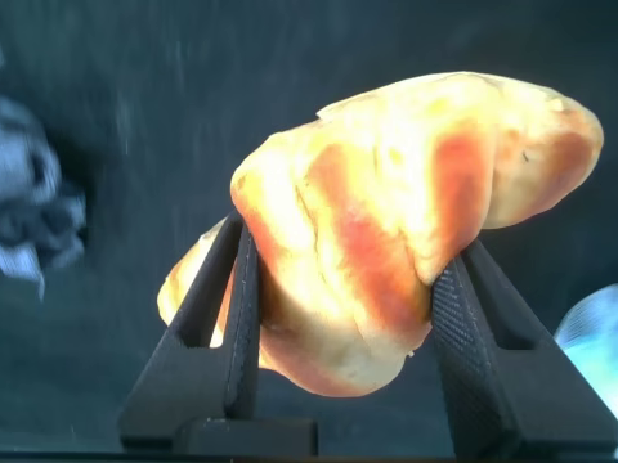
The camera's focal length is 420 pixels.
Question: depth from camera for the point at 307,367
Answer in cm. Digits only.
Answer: 11.1

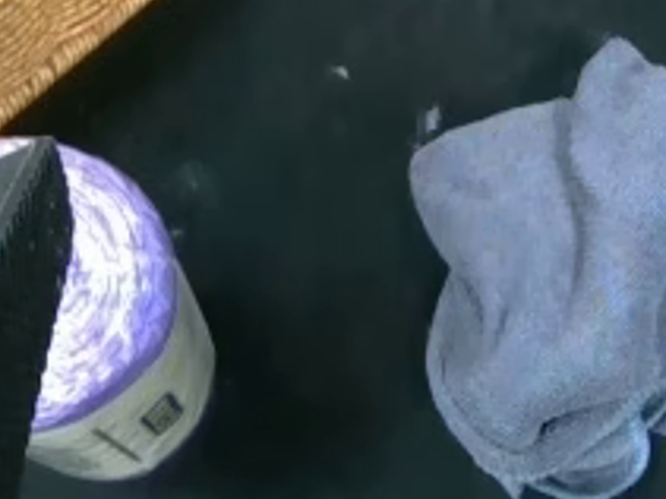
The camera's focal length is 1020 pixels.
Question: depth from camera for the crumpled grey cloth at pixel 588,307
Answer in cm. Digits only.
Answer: 26.8

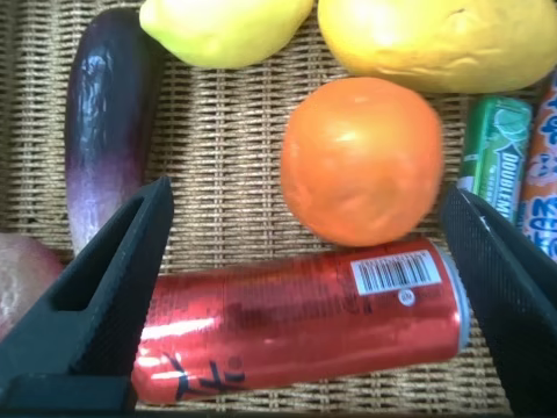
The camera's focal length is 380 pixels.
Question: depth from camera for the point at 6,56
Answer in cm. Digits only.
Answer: 23.6

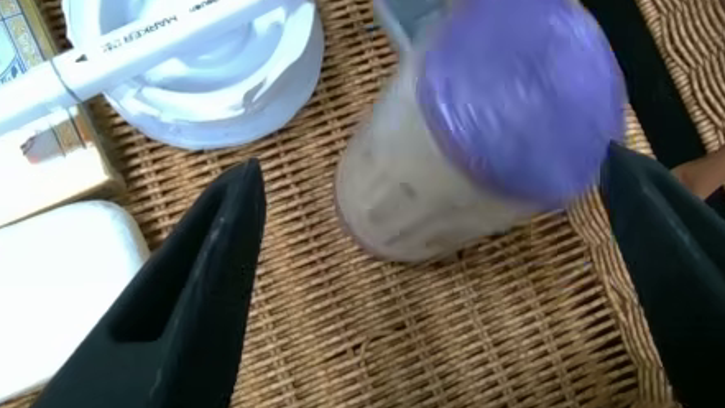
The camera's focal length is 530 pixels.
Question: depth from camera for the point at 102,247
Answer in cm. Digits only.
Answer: 21.3

